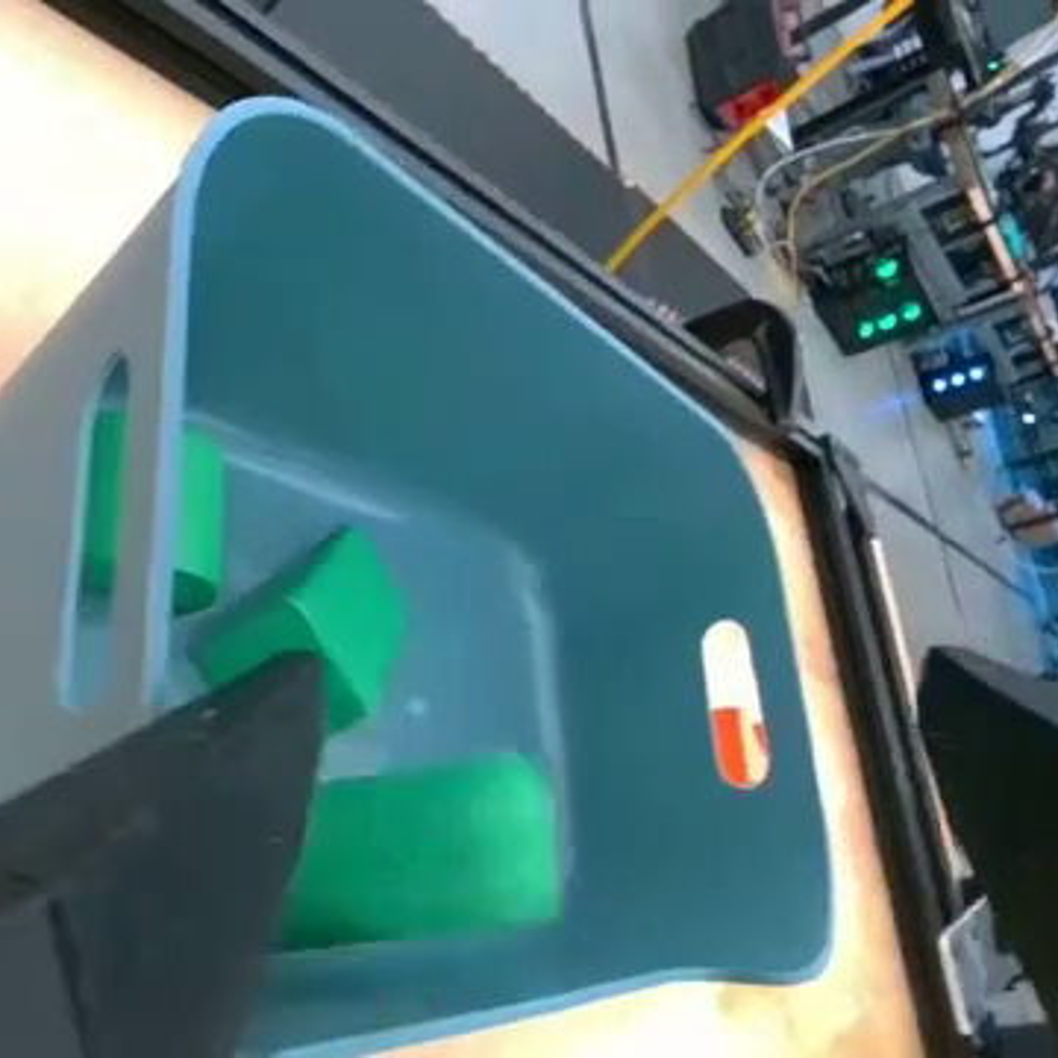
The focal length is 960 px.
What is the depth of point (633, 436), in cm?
25.9
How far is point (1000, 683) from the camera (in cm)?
9.2
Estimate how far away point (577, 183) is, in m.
2.650
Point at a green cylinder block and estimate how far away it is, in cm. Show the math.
Position in the image: (430, 847)
Edge pixels: (409, 775), (426, 936)
Apparent size = √((426 − 409)² + (936 − 775)²) = 162 px
True size ≈ 3.0 cm
Depth = focal length × true size ÷ apparent size = 960 × 3.0 ÷ 162 = 17.8 cm
